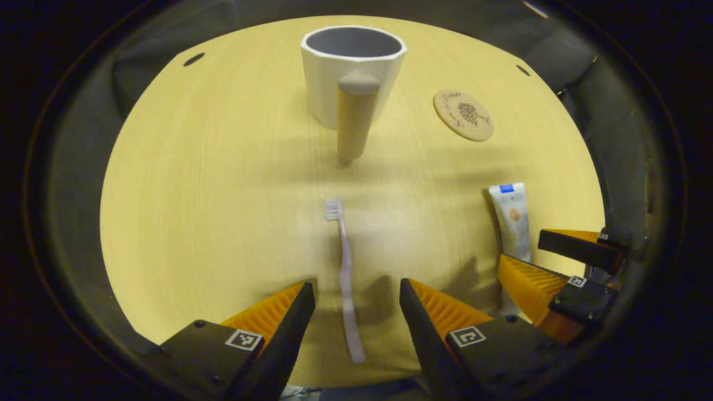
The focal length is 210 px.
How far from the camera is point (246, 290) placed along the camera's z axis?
145 millimetres

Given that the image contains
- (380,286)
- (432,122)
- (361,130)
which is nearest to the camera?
(361,130)

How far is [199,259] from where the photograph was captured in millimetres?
145

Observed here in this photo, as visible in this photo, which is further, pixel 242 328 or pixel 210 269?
pixel 210 269

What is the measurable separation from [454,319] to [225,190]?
0.21 meters

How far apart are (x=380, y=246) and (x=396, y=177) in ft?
0.24

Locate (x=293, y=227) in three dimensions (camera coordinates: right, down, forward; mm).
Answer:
(-53, 26, 163)

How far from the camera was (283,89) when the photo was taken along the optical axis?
19.4 centimetres

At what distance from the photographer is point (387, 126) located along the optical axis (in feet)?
0.64

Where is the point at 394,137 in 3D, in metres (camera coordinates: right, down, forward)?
(0.038, -0.072, 0.193)

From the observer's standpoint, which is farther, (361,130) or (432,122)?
(432,122)

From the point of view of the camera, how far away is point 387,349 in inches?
5.65

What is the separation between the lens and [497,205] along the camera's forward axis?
0.568 feet

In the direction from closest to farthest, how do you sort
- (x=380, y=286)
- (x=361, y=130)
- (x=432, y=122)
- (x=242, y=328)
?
(x=242, y=328) < (x=361, y=130) < (x=380, y=286) < (x=432, y=122)

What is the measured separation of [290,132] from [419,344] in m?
0.22

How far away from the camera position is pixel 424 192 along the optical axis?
0.18 metres

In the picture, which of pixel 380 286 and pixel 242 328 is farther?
pixel 380 286

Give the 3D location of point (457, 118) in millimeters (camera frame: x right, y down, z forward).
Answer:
(124, -114, 208)

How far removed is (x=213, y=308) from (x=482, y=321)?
0.726 ft

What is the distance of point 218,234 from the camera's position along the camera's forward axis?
0.15 metres

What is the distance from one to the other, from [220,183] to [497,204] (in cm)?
27.6

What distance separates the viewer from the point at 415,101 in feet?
0.68

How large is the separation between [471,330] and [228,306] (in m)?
0.19
